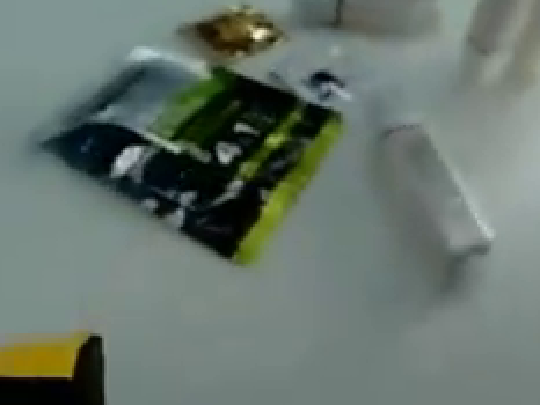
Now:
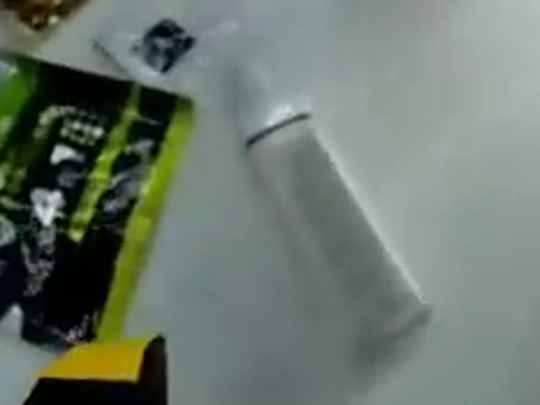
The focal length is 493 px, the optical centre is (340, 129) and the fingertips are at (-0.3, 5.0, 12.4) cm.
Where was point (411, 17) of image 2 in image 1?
[490, 101]
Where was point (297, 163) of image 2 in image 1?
[414, 150]
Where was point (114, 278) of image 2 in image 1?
[266, 207]
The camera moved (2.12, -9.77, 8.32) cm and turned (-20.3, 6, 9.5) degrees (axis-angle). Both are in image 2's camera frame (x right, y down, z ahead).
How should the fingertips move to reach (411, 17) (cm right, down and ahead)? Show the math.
In image 1: (490, 101)
Lens distortion: small
With the camera's turn undone = (490, 101) rotated by (20.3, -6, -9.5) degrees = (424, -105)
Shift in y = -105 - 17 = -122 px
Pixels from centre = -105 - 129 = -234 px
Depth = (focal length × move down - pixels from centre × move ahead) / shift = (493 × (-9.77) - (-234) × 8.32) / (-122) = (-4816.61 - (-1946.88)) / (-122) = -2869.73 / (-122) = 23.5 cm
Right of the camera ≈ 3.5 cm
Down from the camera ≈ -5.5 cm
Offset = (right, down, depth) - fingertips = (3.5, -5.5, 23.5) - (-0.3, 5.0, 12.4) = (3.8, -10.5, 11.1) cm
Between the fingers? no
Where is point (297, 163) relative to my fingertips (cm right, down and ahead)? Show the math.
In image 1: (414, 150)
Lens distortion: small
With the camera's turn undone = (414, 150) rotated by (20.3, -6, -9.5) degrees = (352, -37)
Shift in y = -37 - 163 = -200 px
Pixels from centre = -37 - 129 = -166 px
Depth = (focal length × move down - pixels from centre × move ahead) / shift = (493 × (-9.77) - (-166) × 8.32) / (-200) = (-4816.61 - (-1381.12)) / (-200) = -3435.49 / (-200) = 17.2 cm
Right of the camera = (x - centre x) × depth / focal length = (297 - 340) × 17.2 / 493 = -1.5 cm
Down from the camera = (y - centre y) × depth / focal length = (163 - 129) × 17.2 / 493 = 1.2 cm
Offset = (right, down, depth) - fingertips = (-1.5, 1.2, 17.2) - (-0.3, 5.0, 12.4) = (-1.2, -3.8, 4.8) cm
Between the fingers? no
